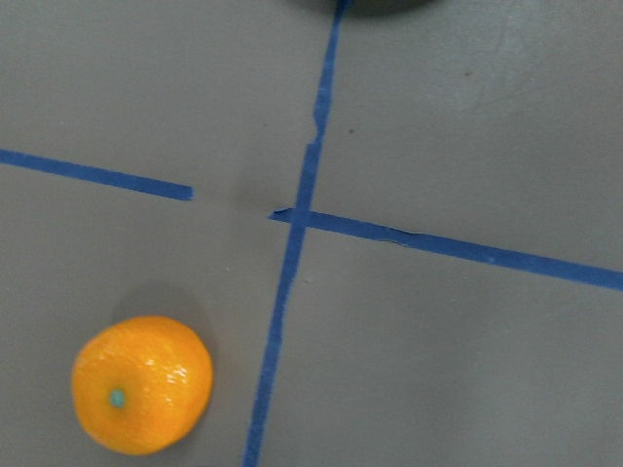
the spot at pixel (217, 146) distance from lens (mm): 290
nearer item, the spot at pixel (604, 328) vs the spot at pixel (220, 69): spot at pixel (604, 328)
the spot at pixel (473, 400) compared to the spot at pixel (18, 393), nearer: spot at pixel (473, 400)
the spot at pixel (480, 208) depth (from camera) (mm): 260
lens-to-spot at pixel (220, 141) distance (mm): 289
